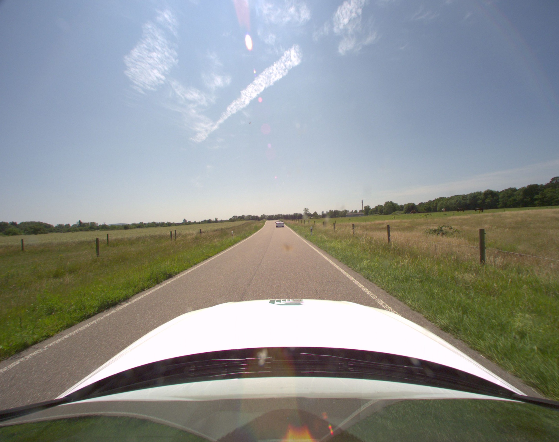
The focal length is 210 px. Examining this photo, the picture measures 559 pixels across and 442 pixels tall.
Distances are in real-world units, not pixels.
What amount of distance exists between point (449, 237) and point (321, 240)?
7.37 m

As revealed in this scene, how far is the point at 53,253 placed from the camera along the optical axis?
758 inches

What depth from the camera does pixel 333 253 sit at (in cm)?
913

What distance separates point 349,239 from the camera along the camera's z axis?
13.5m

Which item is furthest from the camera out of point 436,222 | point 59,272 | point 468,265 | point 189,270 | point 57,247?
point 436,222

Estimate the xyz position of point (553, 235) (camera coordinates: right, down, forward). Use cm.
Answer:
(1649, 93, 1278)

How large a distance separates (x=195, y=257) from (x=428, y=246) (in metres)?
10.6

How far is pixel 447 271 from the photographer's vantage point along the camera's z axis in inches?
219

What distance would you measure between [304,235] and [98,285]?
14.9m

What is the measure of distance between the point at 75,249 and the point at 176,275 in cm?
2416

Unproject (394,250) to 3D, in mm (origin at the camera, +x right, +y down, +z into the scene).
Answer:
(4925, 1356, 9312)

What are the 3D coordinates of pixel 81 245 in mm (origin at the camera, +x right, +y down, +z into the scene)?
(-22918, 2840, 23736)

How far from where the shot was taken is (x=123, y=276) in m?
6.15

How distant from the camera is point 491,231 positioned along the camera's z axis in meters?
15.5

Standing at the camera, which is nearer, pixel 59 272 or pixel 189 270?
pixel 189 270

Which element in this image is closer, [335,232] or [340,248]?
[340,248]

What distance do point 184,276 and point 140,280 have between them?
47.1 inches

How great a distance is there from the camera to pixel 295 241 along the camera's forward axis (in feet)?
51.6

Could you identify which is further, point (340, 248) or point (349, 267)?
point (340, 248)

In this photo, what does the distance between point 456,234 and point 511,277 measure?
11850mm

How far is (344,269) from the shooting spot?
6.57 m

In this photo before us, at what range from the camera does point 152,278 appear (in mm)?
6254

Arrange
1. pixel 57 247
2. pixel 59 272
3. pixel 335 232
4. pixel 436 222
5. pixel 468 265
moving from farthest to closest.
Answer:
1. pixel 436 222
2. pixel 57 247
3. pixel 335 232
4. pixel 59 272
5. pixel 468 265
